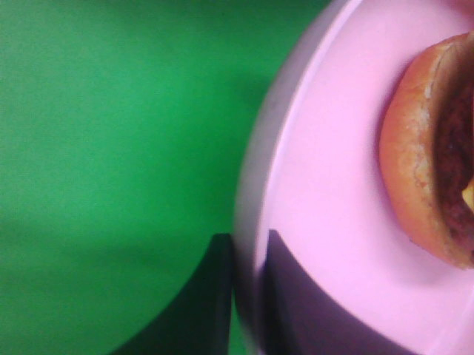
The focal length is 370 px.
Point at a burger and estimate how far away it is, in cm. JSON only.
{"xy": [426, 169], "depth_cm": 15.1}
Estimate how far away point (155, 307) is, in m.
0.24
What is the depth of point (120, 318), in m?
0.22
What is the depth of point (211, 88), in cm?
24.8
